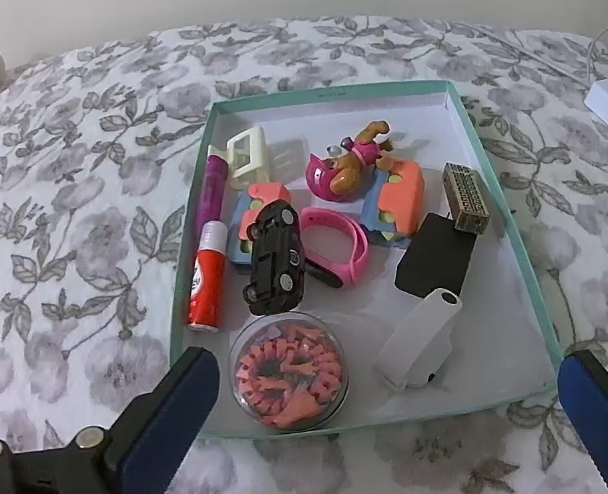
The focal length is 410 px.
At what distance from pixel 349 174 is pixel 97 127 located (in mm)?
337

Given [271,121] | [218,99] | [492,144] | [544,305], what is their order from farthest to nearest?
[218,99] > [271,121] > [492,144] > [544,305]

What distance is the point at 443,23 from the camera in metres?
0.48

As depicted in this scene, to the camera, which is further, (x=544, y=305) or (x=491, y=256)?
(x=491, y=256)

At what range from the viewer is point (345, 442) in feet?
0.74

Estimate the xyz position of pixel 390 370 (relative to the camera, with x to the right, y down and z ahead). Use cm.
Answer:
(4.6, 6.9, 21.7)

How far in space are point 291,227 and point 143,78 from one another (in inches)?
14.78

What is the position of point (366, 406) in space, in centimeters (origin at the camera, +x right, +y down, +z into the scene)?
(3.4, 9.6, 23.3)

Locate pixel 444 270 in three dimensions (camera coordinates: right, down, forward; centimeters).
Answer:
(8.7, 1.5, 24.5)

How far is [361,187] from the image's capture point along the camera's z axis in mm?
321

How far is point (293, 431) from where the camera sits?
21.2cm

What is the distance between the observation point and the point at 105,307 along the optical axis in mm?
300

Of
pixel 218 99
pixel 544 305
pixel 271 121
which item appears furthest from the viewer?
pixel 218 99

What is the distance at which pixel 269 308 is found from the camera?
0.794 ft

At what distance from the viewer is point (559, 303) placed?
0.25 m

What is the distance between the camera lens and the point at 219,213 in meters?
0.31

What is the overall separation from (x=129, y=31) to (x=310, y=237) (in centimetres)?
55.4

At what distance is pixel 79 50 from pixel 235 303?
617 mm

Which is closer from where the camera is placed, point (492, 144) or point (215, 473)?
point (215, 473)

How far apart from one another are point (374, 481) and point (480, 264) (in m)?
0.17

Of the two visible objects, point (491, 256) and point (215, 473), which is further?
point (491, 256)

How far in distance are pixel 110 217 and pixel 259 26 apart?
0.34 meters

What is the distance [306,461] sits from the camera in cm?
22.1
